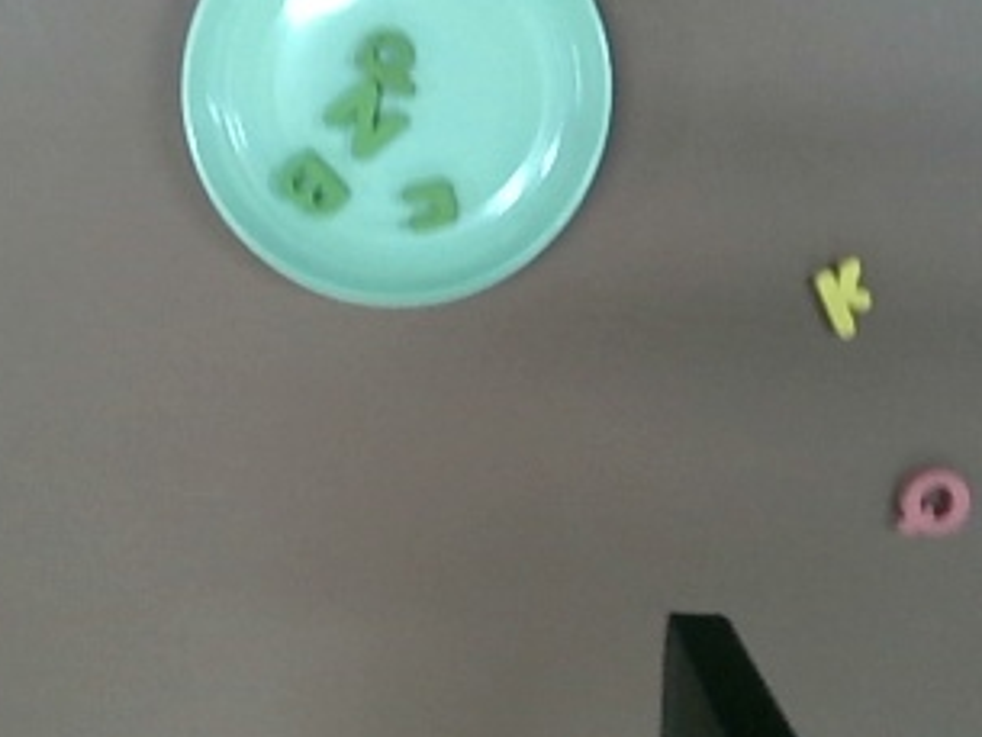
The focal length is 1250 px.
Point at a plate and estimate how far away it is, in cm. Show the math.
Pixel: (526, 8)
Edges: (181, 90), (613, 90)
Size in pixels = 613 - 181 = 432 px
Real size ≈ 20.1 cm
Depth = focal length · real size / size in pixels = 1250 · 20.1 / 432 = 58.2 cm
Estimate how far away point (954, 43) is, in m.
0.59
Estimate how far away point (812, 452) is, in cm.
63.3
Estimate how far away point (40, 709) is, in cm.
66.9
